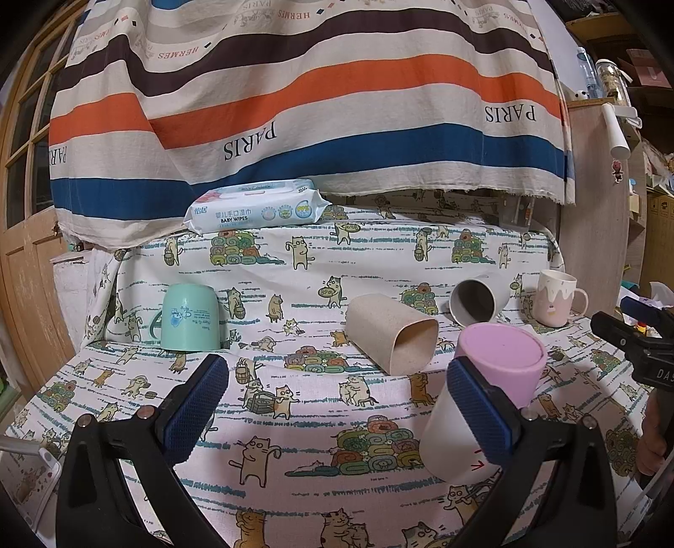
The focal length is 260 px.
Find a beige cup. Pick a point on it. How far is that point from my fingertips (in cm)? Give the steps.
Where the fingertips would meet: at (335, 349), depth ≈ 13.1 cm
Beige cup: at (392, 333), depth ≈ 25.4 cm
Forward = object depth - fingertip depth = 25.4 - 13.1 = 12.3 cm
Right of the fingertips ≈ 5.7 cm
Down from the fingertips ≈ 1.7 cm
Total distance = √(forward² + right² + down²) = √(12.3² + 5.7² + 1.7²) = 13.7 cm
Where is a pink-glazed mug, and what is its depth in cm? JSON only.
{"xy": [554, 304], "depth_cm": 33.8}
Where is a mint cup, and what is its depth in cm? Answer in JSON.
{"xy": [190, 318], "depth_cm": 29.4}
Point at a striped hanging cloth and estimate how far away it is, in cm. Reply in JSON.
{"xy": [295, 106], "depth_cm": 36.6}
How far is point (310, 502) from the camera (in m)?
0.131
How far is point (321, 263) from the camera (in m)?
0.390
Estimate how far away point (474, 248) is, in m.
0.429
